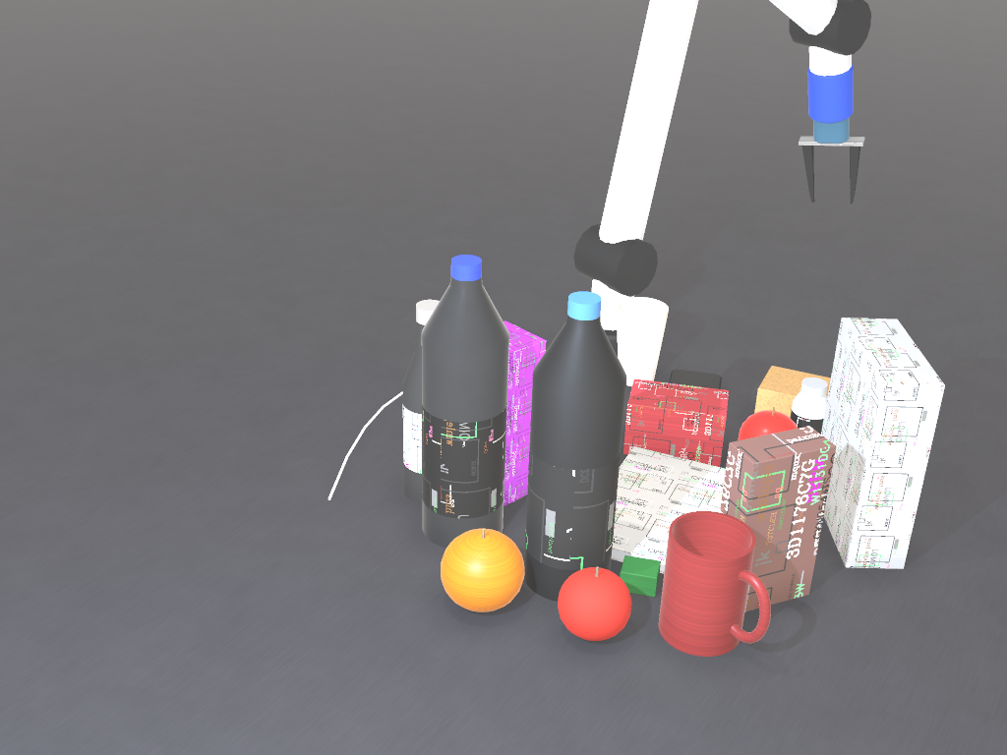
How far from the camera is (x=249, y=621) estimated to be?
3.686 feet

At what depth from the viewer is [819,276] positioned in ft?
6.422

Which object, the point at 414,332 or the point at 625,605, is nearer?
the point at 625,605

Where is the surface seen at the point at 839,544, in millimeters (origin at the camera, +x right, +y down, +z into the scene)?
(360, 178, 1252)

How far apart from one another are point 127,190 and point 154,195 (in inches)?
2.53

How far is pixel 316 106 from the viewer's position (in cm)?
285.5

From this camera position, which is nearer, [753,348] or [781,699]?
[781,699]

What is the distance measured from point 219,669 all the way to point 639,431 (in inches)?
22.75

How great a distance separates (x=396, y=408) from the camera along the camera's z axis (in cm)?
151.0

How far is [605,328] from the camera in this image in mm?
1660

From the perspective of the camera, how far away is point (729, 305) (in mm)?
1839

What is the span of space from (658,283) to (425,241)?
424 millimetres

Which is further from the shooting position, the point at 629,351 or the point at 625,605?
the point at 629,351

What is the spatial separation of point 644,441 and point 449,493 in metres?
0.305

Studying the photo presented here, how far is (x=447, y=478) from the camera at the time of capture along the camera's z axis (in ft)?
3.934

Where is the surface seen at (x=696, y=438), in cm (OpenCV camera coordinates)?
(23.0, 7.3, 139.1)

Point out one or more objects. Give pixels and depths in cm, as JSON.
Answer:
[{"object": "cup", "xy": [640, 335], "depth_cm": 153.8}]

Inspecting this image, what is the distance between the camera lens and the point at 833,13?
1.677 meters
